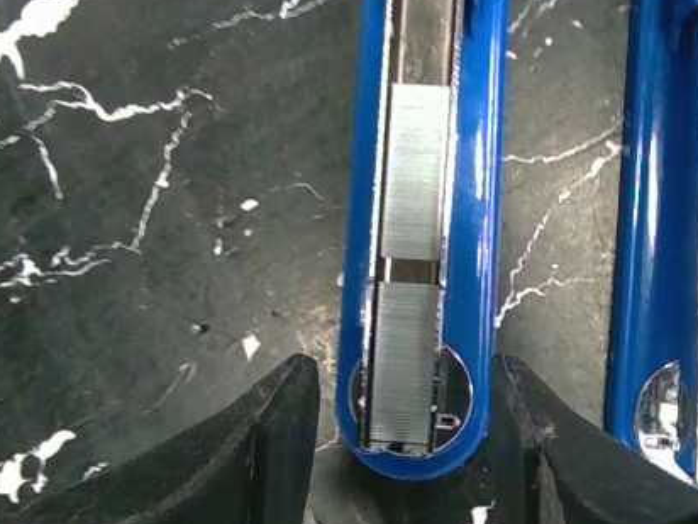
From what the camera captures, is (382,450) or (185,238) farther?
(185,238)

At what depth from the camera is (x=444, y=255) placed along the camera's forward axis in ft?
0.491

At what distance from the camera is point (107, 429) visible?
193 millimetres

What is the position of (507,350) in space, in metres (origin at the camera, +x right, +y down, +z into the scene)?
(0.038, 0.021, 0.173)

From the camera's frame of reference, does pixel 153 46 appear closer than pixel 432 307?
No

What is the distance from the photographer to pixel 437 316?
0.487 ft

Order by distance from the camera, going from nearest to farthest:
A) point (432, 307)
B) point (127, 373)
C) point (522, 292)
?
point (432, 307) → point (522, 292) → point (127, 373)

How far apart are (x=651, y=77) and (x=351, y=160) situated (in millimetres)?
72

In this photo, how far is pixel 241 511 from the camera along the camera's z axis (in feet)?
0.293

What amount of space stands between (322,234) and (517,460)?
0.099 m

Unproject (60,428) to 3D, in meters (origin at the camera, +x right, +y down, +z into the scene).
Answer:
(-0.073, 0.042, 0.196)

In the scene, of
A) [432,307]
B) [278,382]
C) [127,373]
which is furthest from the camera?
[127,373]

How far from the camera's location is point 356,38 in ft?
0.600

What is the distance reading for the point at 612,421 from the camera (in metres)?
0.163

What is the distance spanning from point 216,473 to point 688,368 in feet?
0.331

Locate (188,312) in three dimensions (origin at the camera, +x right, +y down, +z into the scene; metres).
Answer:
(-0.039, 0.013, 0.188)

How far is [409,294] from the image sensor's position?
5.86 inches

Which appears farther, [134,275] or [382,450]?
[134,275]

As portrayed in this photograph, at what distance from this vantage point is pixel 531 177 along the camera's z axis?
0.171m

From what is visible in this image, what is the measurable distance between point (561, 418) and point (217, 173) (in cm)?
11.4

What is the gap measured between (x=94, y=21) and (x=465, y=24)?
95 mm

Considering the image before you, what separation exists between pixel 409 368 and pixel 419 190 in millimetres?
36

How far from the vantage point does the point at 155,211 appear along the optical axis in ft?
0.622
